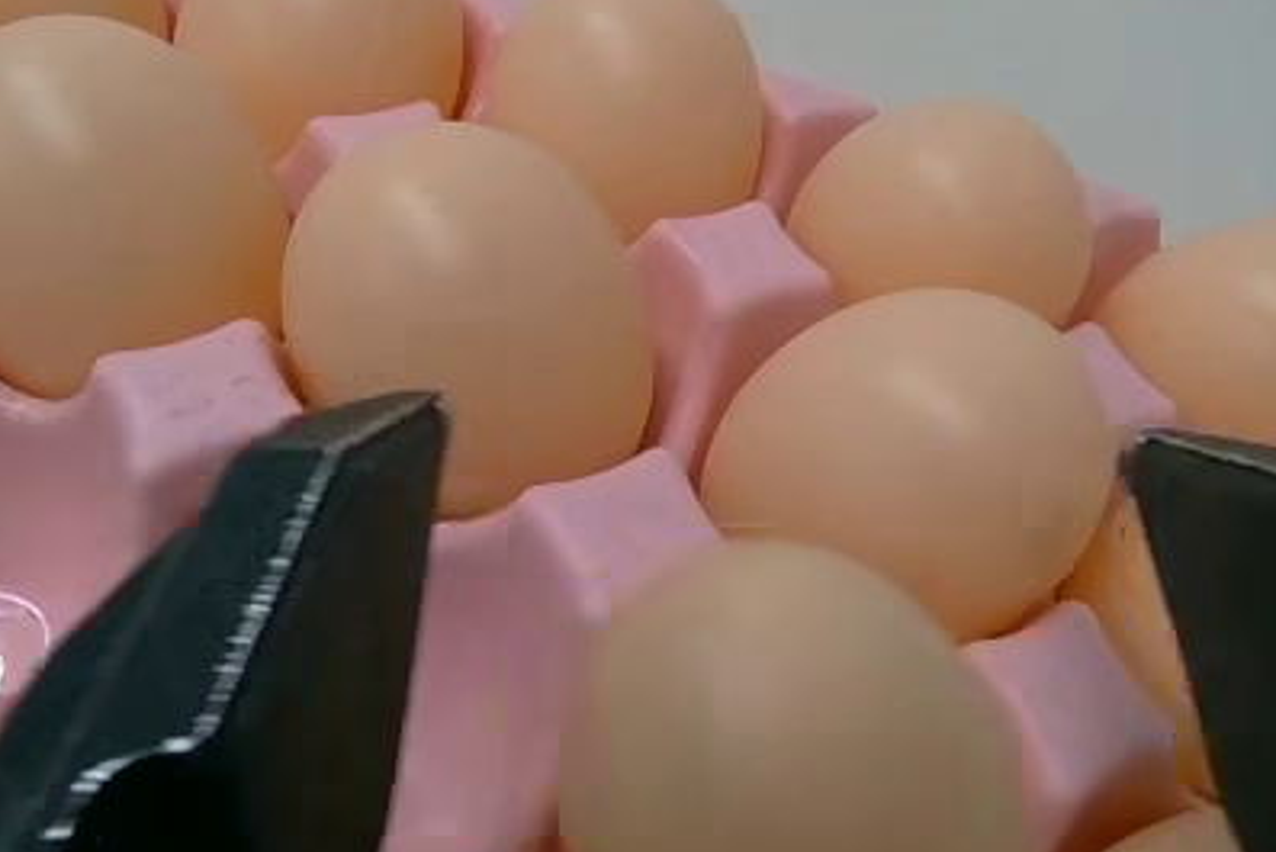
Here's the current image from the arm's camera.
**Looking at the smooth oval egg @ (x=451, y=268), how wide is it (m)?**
0.037 m

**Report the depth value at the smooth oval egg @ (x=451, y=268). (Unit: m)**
0.129 m

